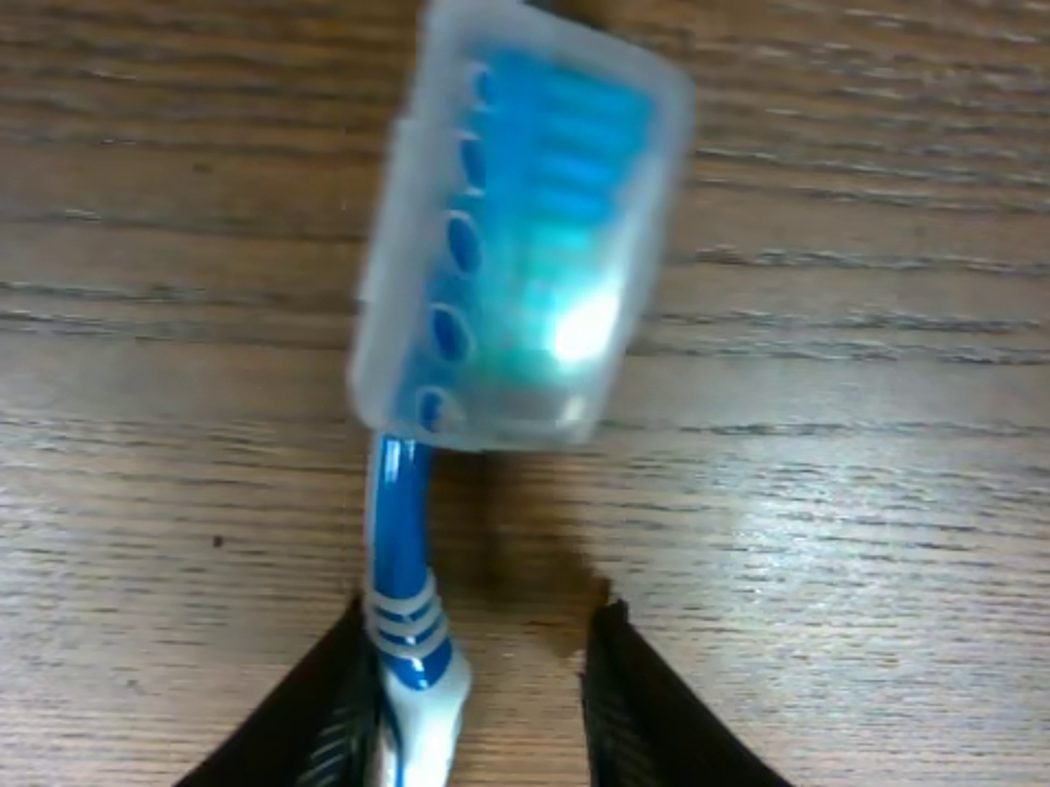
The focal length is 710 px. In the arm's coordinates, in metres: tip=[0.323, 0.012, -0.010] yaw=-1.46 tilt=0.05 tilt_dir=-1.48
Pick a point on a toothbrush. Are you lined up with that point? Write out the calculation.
Toothbrush: pixel (403, 573)
Where the gripper would land: (478, 632)
Gap right in the picture ≈ -0.009 m
Gap up in the picture ≈ 0.016 m
Picture right, in the arm's axes = (cos(yaw), sin(yaw)) = (cos(-1.46), sin(-1.46)) = (0.111, -0.994)
Picture up, in the arm's axes = (-sin(yaw), cos(yaw)) = (0.994, 0.111)
Move = gap right * picture right + gap up * picture up = -0.009 * (0.111, -0.994) + 0.016 * (0.994, 0.111) = (0.015, 0.011) m
Target = tip + move = (0.323, 0.012) + (0.015, 0.011) = (0.338, 0.023) m
Length of the move = sqrt(0.015^2 + 0.011^2) = 0.019 m
Lined up (within 0.02 m)? 0.019 < 0.02, so yes
